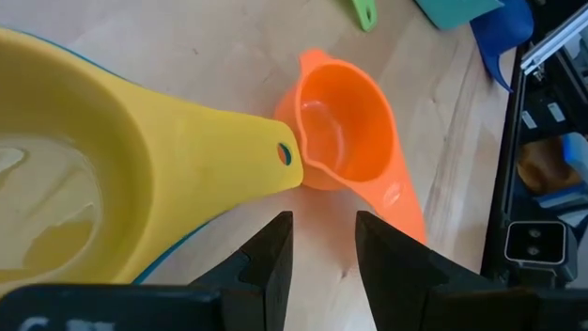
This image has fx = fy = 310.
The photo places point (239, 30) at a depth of 187 mm.
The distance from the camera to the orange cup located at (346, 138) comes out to 203 mm.
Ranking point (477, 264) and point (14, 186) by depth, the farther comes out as point (477, 264).
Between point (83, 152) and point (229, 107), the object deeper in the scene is point (229, 107).
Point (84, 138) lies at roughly 108 mm from the camera.
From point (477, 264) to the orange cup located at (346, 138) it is 188 mm.
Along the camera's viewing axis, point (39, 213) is 114 mm out.
